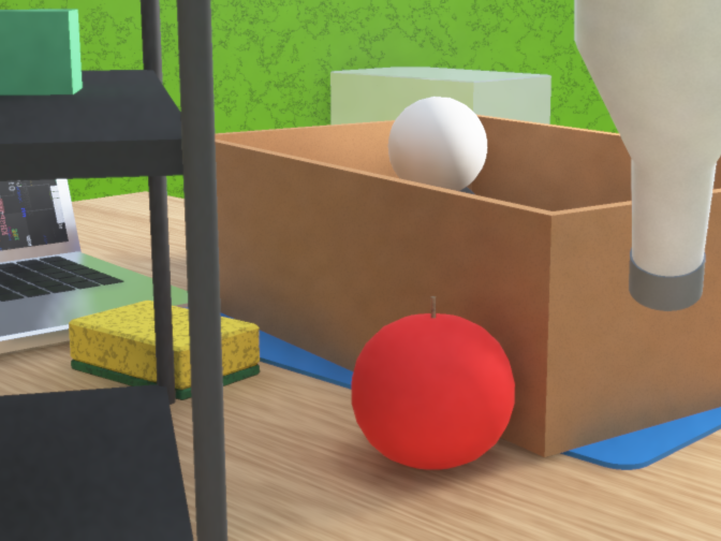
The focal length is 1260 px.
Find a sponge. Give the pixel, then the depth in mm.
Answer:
(133, 347), 726 mm

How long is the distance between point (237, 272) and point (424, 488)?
0.312 meters

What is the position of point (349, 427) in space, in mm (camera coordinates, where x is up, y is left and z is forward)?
(-83, 6, 664)

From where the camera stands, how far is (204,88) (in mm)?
366

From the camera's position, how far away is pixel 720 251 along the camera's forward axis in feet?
2.157

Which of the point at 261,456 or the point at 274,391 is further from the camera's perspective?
the point at 274,391

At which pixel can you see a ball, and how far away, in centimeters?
(438,144), 87.2 centimeters

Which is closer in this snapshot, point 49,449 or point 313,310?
point 49,449

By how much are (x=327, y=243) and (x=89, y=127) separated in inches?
14.12

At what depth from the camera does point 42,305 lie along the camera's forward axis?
0.861m

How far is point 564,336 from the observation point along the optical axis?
604mm

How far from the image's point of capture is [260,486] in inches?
23.13

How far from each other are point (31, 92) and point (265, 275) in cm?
32.5

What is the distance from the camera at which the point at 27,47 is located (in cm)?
51.3

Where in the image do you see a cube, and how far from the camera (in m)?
[32,52], 0.513 m

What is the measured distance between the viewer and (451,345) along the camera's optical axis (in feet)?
1.896

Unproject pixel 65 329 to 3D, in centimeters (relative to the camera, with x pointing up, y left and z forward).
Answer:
(-3.7, 18.8, 81.0)

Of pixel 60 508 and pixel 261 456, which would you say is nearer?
pixel 60 508

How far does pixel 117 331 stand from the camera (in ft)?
2.417

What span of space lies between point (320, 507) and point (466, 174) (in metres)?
0.378
